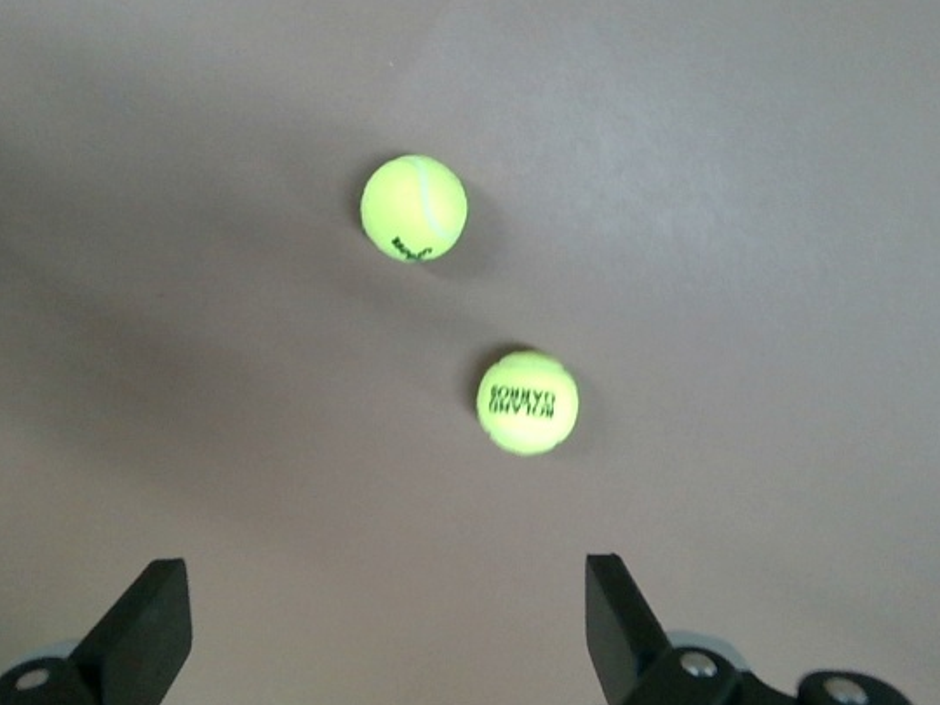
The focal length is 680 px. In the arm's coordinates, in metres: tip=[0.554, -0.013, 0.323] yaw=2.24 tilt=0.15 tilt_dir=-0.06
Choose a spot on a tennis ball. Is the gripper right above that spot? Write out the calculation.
Tennis ball: pixel (415, 199)
Spot straight below the gripper: (457, 304)
Error right in the image: about -0.022 m
Error up in the image: about 0.076 m
Image right, in the arm's axes = (cos(yaw), sin(yaw)) = (cos(2.24), sin(2.24)) = (-0.620, 0.784)
Image up, in the arm's axes = (-sin(yaw), cos(yaw)) = (-0.784, -0.620)
Move = error right * image right + error up * image up = -0.022 * (-0.620, 0.784) + 0.076 * (-0.784, -0.620) = (-0.046, -0.064) m
Target = tip + move = (0.554, -0.013) + (-0.046, -0.064) = (0.508, -0.077) m
Distance to move = sqrt((-0.046)^2 + (-0.064)^2) = 0.079 m
Lined up (within 0.02 m)? 0.079 >= 0.02, so no
